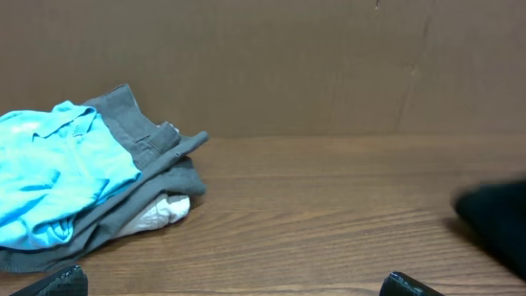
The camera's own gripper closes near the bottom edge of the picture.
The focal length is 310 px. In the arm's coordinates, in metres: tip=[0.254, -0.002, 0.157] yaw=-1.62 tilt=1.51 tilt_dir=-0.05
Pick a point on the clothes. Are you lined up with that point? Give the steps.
Clothes: pixel (503, 216)
Spot straight below the gripper: below the picture
Offset right in the picture ≈ 0.298 m
Offset up in the picture ≈ 0.207 m
Picture right, in the arm's axes = (cos(yaw), sin(yaw)) = (cos(-1.62), sin(-1.62)) = (-0.049, -0.999)
Picture up, in the arm's axes = (-sin(yaw), cos(yaw)) = (0.999, -0.049)
Move = offset right × picture right + offset up × picture up = 0.298 × (-0.049, -0.999) + 0.207 × (0.999, -0.049) = (0.192, -0.308) m
Target = tip + move = (0.254, -0.002) + (0.192, -0.308) = (0.446, -0.310) m
Distance to move = √(0.192² + (-0.308)²) = 0.363 m
Lined up (within 0.02 m)? 0.363 ≥ 0.02, so no
